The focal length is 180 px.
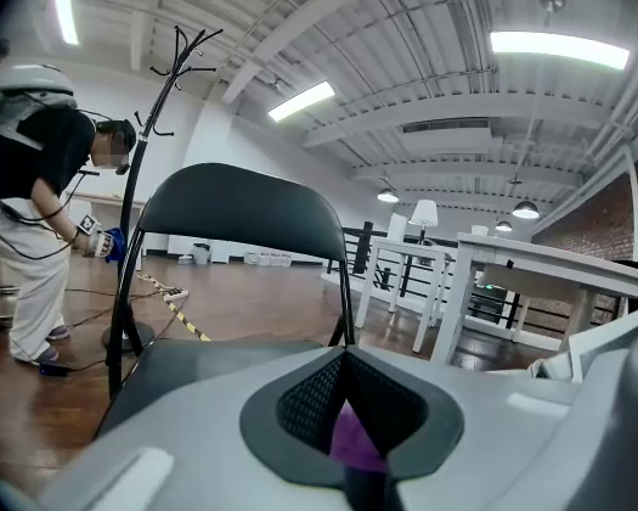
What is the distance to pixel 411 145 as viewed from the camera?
9.031 ft

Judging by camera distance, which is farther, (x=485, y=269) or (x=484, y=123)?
(x=484, y=123)

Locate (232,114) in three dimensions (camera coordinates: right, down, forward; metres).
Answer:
(-1.476, -2.309, 2.511)

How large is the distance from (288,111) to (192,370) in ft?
9.600

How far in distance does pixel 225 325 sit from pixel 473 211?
6010mm

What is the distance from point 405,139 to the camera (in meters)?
2.670

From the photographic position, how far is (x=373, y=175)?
4.290m

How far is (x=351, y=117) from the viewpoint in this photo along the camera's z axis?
9.061 ft

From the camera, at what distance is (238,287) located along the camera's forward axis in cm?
194.2

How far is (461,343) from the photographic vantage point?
129.7cm

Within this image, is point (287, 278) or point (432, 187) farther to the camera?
point (432, 187)

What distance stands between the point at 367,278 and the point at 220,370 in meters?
1.240

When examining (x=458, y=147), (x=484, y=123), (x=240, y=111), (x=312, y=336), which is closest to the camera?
(x=312, y=336)

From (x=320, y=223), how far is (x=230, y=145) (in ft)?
10.936

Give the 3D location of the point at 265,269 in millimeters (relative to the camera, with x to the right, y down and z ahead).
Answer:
(-923, 238, 3125)

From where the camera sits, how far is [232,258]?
3208mm

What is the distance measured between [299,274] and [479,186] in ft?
16.117

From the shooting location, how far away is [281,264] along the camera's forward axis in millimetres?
3756

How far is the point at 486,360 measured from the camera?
3.223 feet

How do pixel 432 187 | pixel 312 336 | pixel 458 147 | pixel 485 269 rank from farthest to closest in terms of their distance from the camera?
pixel 432 187, pixel 458 147, pixel 312 336, pixel 485 269

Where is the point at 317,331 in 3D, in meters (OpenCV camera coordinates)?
(-0.016, 0.559, 1.290)

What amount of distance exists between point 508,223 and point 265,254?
6176mm

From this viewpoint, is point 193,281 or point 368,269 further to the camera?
point 193,281
